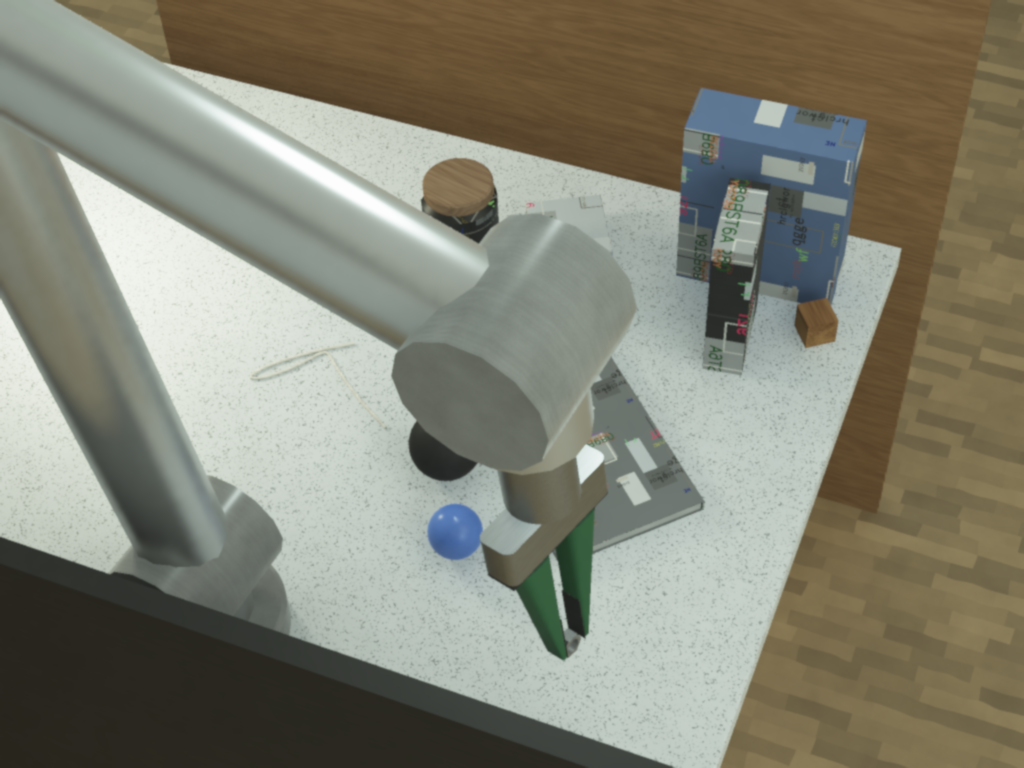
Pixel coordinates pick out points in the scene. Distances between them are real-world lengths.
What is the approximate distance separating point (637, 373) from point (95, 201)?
602mm

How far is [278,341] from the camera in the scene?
1.677m

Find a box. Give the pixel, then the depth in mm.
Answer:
(735, 275), 1529 mm

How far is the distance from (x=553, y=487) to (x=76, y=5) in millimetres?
2597

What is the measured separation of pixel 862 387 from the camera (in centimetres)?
234.7

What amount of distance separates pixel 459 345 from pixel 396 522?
2.131 feet

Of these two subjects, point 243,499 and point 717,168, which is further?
point 717,168

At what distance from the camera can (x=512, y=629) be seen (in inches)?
57.70

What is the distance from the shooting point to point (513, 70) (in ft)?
7.073

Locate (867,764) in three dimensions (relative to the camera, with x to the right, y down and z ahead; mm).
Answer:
(467, 499, 2290)

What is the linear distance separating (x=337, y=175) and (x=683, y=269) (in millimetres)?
786

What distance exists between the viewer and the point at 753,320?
1.668 m

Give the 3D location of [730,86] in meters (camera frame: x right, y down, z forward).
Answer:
(0.256, -0.348, 2.042)

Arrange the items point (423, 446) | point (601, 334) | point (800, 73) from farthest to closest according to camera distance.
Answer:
point (800, 73) → point (423, 446) → point (601, 334)

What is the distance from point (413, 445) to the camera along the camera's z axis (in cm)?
153.2

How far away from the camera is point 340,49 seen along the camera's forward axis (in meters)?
2.245

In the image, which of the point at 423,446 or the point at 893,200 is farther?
the point at 893,200

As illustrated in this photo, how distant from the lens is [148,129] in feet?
3.141
